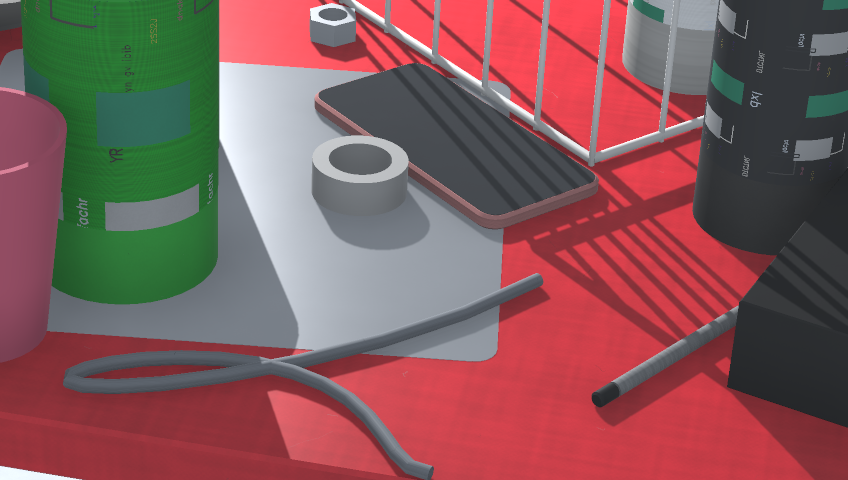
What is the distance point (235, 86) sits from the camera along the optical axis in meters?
1.240

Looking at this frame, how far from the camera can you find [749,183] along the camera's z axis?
1.101 meters

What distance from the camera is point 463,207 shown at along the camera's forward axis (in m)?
1.132

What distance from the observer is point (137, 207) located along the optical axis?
102.6 centimetres

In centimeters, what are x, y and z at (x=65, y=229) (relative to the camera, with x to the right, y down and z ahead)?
(-16.4, -0.5, 103.8)

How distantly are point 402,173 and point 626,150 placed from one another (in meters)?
0.134

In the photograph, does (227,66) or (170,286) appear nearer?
(170,286)

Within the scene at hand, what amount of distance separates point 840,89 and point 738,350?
0.493ft

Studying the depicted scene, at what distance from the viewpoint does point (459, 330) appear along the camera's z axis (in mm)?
1047

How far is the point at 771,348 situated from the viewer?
99.6 cm

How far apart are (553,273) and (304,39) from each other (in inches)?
10.73

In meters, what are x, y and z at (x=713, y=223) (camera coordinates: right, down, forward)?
(0.144, -0.008, 1.126)

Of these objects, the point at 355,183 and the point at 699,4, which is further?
the point at 699,4

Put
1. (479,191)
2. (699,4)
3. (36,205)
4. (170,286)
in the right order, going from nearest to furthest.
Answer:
(36,205)
(170,286)
(479,191)
(699,4)

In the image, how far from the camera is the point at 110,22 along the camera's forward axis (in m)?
0.976

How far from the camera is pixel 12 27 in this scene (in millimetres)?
1261

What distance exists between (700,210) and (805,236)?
0.327 ft
